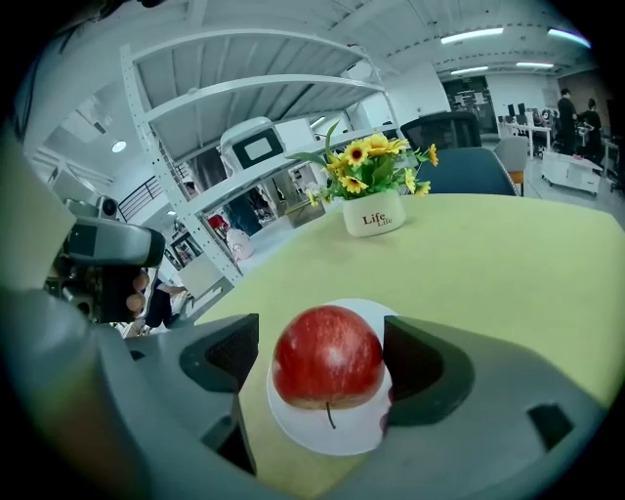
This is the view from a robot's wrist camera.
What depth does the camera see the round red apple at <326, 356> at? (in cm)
5.5 centimetres.
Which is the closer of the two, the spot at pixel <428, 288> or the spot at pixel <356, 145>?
The spot at pixel <428, 288>.
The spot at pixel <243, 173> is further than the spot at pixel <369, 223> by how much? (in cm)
26.5 centimetres.
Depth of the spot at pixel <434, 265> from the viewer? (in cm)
16.3 centimetres.
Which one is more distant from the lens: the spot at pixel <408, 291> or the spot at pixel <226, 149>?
The spot at pixel <226, 149>.
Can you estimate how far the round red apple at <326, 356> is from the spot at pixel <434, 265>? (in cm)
18.6 centimetres.
